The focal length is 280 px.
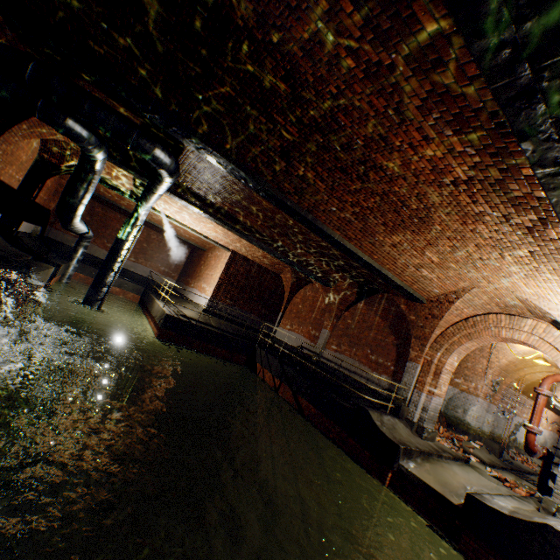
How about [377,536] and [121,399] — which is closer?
[377,536]

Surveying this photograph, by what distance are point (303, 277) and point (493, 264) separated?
1122 centimetres

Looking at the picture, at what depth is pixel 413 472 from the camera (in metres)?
7.24

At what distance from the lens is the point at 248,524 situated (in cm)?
921

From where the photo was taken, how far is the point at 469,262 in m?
6.77

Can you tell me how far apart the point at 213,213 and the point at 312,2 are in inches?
334

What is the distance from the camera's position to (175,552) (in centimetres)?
782

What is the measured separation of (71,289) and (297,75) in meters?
21.3

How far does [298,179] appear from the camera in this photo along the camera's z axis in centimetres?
598

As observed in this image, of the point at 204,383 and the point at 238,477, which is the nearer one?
the point at 238,477

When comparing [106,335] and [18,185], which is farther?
[106,335]

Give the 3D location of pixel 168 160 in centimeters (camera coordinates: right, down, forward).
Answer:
(-285, -305, 714)

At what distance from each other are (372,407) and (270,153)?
9219 millimetres

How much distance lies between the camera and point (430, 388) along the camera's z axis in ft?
32.0

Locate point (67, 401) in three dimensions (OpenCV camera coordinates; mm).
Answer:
(-9177, 5241, 12109)

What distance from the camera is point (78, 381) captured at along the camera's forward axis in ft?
46.0

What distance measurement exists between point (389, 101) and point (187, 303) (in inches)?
661

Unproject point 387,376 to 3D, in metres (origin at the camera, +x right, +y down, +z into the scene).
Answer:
(4.25, 3.84, 11.11)

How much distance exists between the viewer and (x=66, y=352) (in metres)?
12.8

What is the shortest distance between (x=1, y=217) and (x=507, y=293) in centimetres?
1772

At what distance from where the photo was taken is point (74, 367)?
15.4 metres

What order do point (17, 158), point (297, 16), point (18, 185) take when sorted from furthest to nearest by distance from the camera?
point (18, 185), point (17, 158), point (297, 16)

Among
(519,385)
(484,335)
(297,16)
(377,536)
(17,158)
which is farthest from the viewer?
(519,385)
